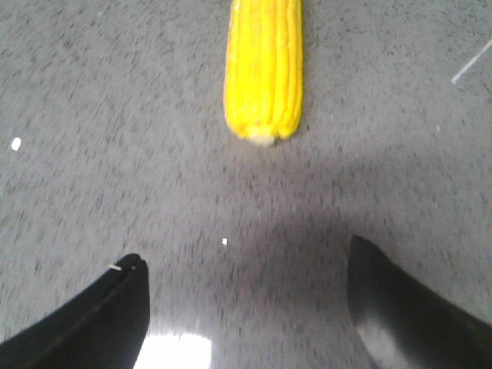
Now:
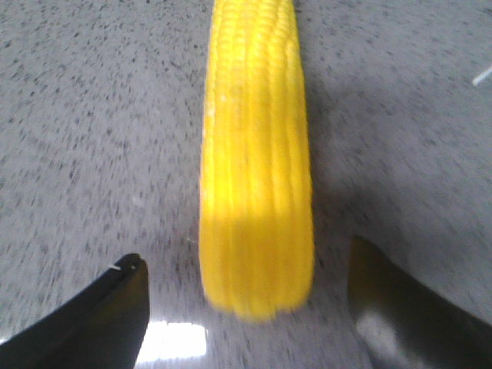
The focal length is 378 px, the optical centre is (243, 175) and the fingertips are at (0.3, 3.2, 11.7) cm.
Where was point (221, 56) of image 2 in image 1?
out of view
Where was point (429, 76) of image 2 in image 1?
[391, 11]
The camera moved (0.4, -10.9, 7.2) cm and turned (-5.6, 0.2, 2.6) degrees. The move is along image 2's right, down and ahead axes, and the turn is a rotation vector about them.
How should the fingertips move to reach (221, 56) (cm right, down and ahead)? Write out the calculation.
In image 1: out of view, so can't triangulate
Depth ~ 17.5 cm
Right of the camera = (x - centre x) * depth / focal length = (221 - 243) * 17.5 / 378 = -1.0 cm
Down from the camera = (y - centre y) * depth / focal length = (56 - 175) * 17.5 / 378 = -5.5 cm
From the fingertips = (right, down, depth) - fingertips = (-1.0, -5.5, 17.5) - (0.3, 3.2, 11.7) = (-1.3, -8.7, 5.8) cm
Between the fingers? no
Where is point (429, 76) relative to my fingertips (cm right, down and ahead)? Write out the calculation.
In image 1: (391, 11)
Lens distortion: small
Without the rotation = (391, 11) rotated by (5.6, -0.2, -2.6) degrees = (388, -42)
Disparity in y = -42 - 76 = -118 px
Pixels from centre = -42 - 175 = -217 px
Depth = (focal length * move down - pixels from centre * move ahead) / disparity = (378 * (-10.9) - (-217) * 7.2) / (-118) = (-4120.2 - (-1562.4)) / (-118) = -2557.8 / (-118) = 21.7 cm
Right of the camera = (x - centre x) * depth / focal length = (429 - 243) * 21.7 / 378 = 10.7 cm
Down from the camera = (y - centre y) * depth / focal length = (76 - 175) * 21.7 / 378 = -5.7 cm
From the fingertips = (right, down, depth) - fingertips = (10.7, -5.7, 21.7) - (0.3, 3.2, 11.7) = (10.4, -8.9, 10.0) cm
Between the fingers? no
